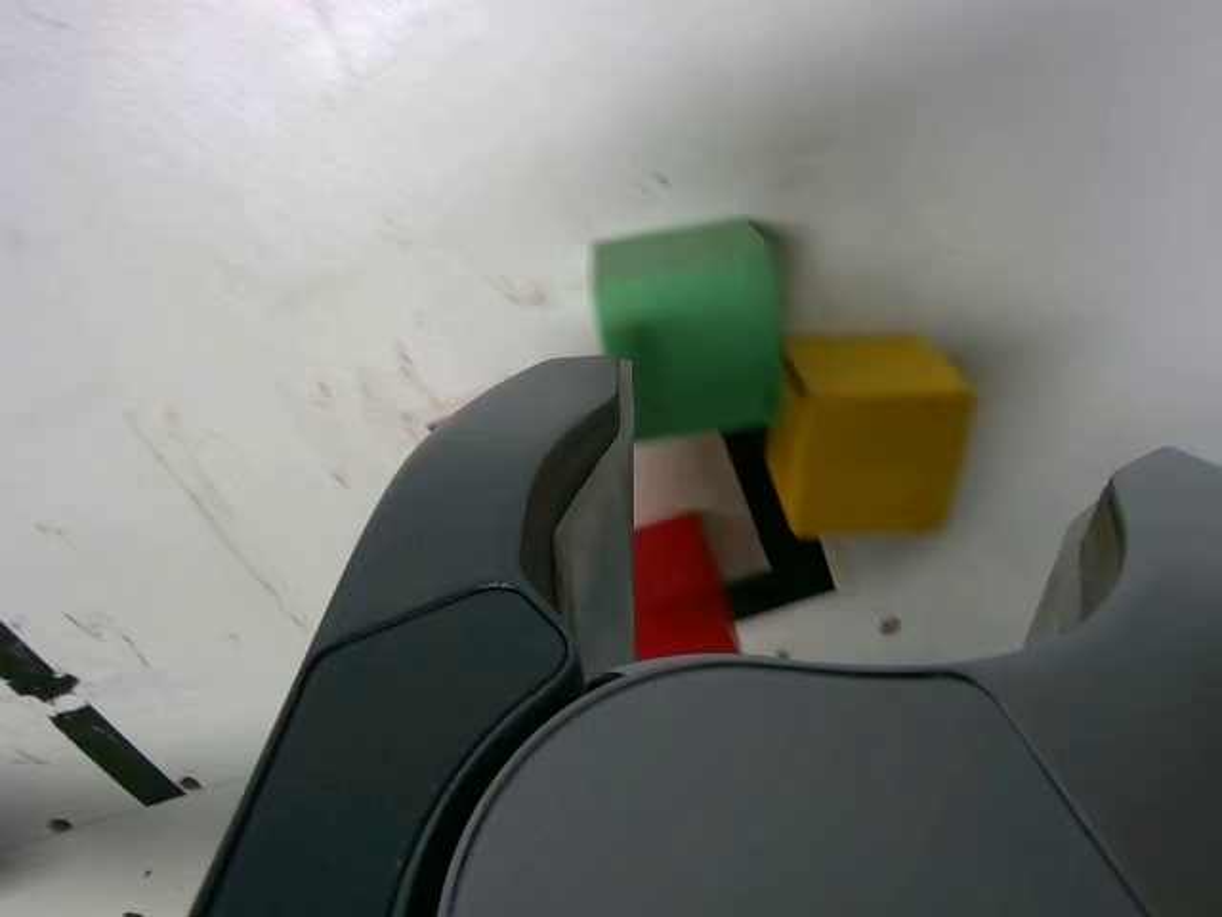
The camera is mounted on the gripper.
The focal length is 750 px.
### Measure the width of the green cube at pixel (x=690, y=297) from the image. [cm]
about 3.8 cm

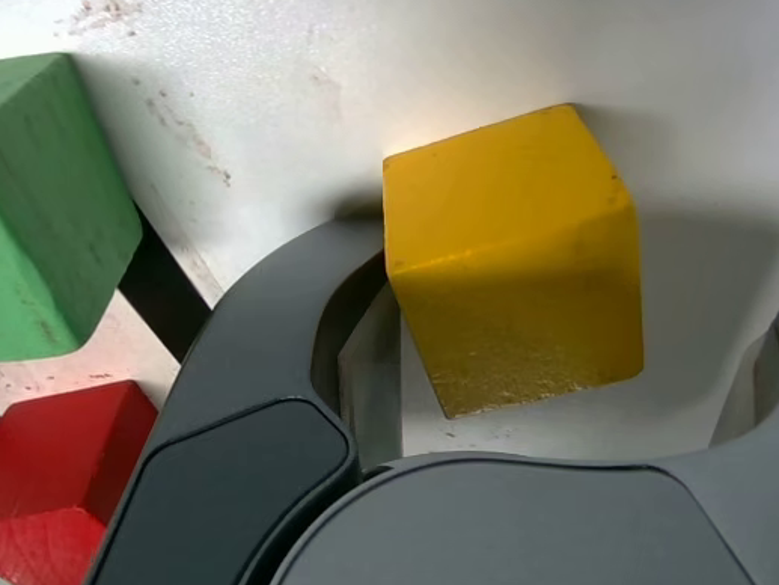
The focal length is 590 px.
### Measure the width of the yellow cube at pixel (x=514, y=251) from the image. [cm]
about 3.7 cm

